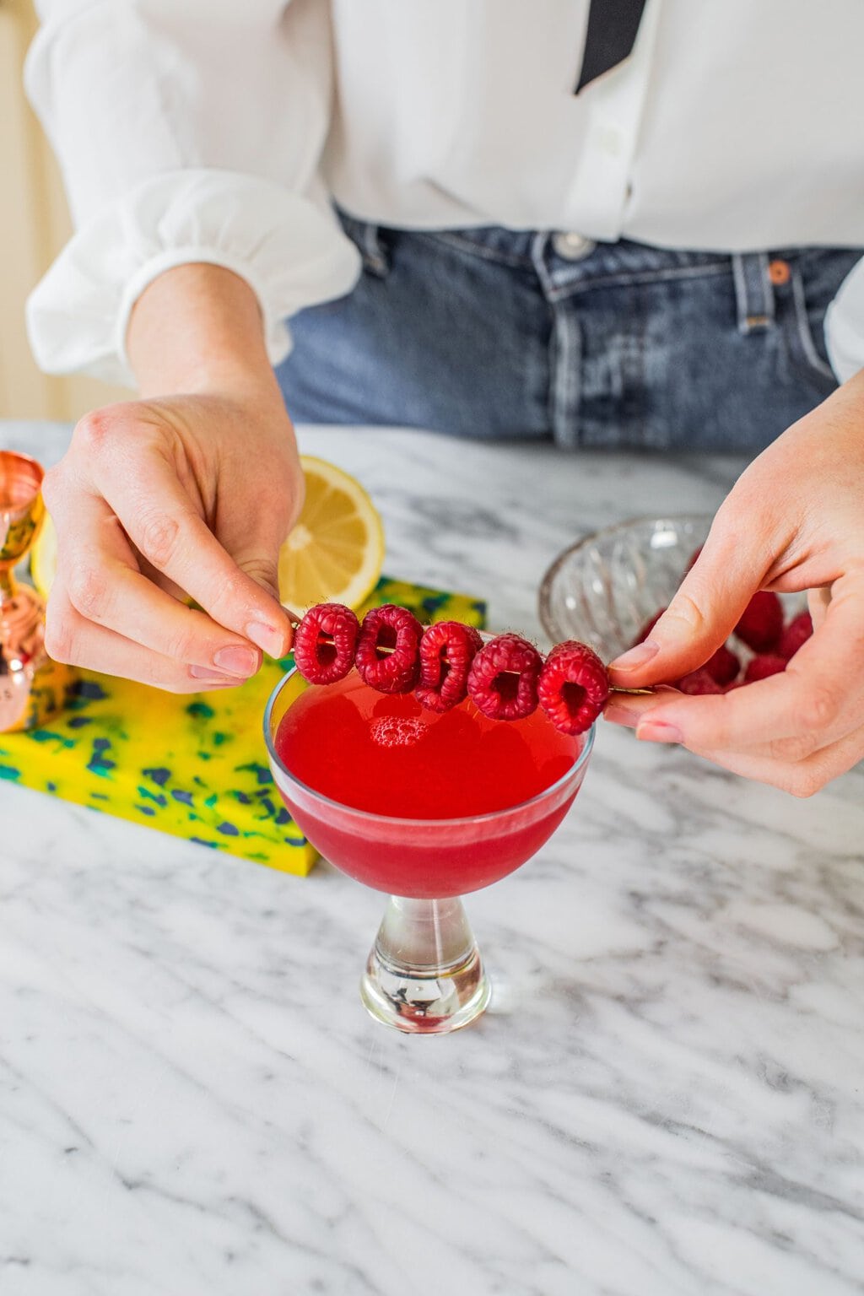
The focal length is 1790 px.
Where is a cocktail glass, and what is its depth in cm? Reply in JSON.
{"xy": [423, 882], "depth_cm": 53.1}
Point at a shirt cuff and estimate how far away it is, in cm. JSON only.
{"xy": [186, 234], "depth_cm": 67.3}
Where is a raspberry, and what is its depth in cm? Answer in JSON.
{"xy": [573, 687], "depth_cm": 52.8}
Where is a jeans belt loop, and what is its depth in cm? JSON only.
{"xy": [753, 292], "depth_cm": 76.2}
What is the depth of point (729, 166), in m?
0.698
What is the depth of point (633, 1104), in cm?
54.2
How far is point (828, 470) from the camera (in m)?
0.564
